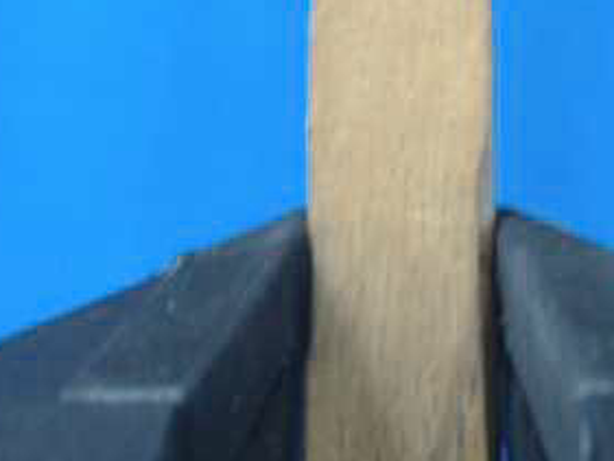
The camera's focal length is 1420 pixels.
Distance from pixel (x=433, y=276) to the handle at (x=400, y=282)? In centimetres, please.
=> 0.3 cm
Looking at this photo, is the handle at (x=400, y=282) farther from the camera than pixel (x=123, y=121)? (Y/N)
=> N
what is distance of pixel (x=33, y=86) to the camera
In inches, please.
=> 11.2 in
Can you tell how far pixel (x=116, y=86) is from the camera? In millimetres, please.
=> 280 mm
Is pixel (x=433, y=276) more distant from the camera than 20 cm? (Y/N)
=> N
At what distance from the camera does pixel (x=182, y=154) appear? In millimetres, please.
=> 271 mm
